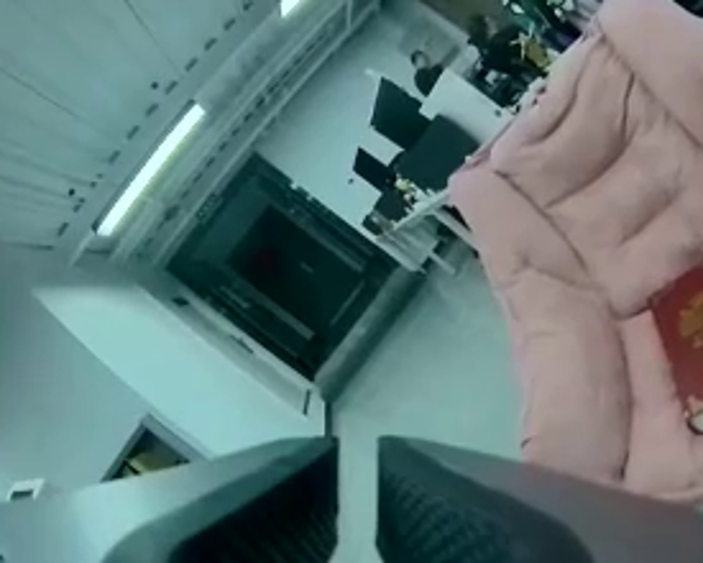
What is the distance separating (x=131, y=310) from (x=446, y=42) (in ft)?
15.11

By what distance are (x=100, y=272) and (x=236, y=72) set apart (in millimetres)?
2140

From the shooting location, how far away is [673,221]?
1.957ft

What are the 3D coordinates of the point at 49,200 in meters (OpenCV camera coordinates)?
(-2.113, -0.521, 2.280)

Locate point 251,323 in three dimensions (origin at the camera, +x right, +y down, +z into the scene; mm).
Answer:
(-1156, 499, 4436)

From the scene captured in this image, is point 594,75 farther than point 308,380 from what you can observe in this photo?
No

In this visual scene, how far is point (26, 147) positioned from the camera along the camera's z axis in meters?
1.80

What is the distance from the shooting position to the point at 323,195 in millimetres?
4306

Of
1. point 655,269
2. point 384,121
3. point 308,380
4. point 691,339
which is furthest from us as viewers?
point 308,380

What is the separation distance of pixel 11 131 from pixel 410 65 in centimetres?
414.2

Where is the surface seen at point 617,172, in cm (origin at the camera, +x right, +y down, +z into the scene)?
(54.2, -21.3, 67.2)

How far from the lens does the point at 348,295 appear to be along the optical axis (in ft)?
14.55

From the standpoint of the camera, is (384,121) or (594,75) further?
(384,121)

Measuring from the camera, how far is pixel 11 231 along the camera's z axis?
2.10 meters

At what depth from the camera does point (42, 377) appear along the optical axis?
1.94 metres

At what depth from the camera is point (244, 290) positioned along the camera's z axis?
442.8 centimetres

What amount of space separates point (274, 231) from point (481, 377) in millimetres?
3093

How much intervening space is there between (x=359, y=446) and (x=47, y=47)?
3177 mm

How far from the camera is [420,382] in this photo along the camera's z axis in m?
2.63

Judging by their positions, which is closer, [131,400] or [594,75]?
[594,75]

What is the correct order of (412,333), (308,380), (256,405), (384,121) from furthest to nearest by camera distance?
1. (308,380)
2. (412,333)
3. (256,405)
4. (384,121)

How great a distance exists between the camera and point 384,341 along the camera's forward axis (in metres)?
4.05

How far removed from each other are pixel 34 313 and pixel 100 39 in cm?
165.0
